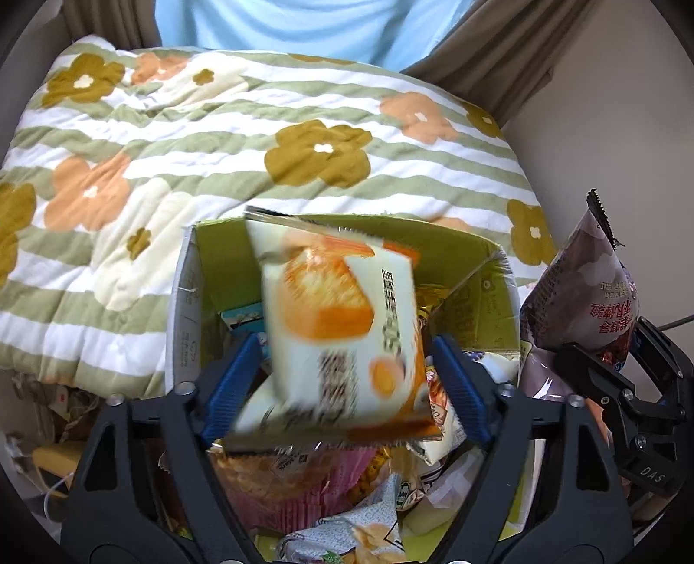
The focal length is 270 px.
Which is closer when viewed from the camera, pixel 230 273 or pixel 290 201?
pixel 230 273

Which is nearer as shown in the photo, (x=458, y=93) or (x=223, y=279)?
(x=223, y=279)

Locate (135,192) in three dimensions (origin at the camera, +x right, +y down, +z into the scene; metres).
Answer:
(-0.461, -0.163, 0.432)

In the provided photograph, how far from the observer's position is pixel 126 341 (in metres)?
0.333

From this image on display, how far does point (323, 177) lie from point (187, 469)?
1.939 feet

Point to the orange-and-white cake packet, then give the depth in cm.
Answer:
(342, 329), 9.5 cm

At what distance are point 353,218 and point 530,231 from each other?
0.845m

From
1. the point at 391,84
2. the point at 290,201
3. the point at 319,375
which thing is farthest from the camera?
the point at 391,84

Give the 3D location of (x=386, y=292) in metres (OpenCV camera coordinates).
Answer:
(0.016, 0.010, 0.109)

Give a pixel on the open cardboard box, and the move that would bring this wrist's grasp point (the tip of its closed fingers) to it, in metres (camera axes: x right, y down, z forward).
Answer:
[187,303], offset (-0.088, -0.015, -0.003)

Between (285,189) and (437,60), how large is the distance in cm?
96.7

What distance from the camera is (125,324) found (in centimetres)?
34.2

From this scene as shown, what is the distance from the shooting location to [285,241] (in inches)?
4.28

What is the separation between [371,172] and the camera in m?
0.625

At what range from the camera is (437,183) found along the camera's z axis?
0.684 metres

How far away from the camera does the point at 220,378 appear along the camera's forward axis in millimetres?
76

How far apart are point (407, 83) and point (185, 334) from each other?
1107mm

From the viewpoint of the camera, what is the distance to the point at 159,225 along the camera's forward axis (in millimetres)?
432

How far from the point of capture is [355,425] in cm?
9.1
